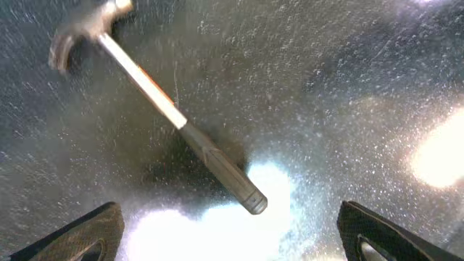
TCP to the hammer at (167, 109) along tool axis: 0.08 meters
L/R of the hammer at (167, 109) w.r.t. gripper: left
vertical end effector jog to the hammer at (167, 109) in wrist frame: up: 0.01 meters
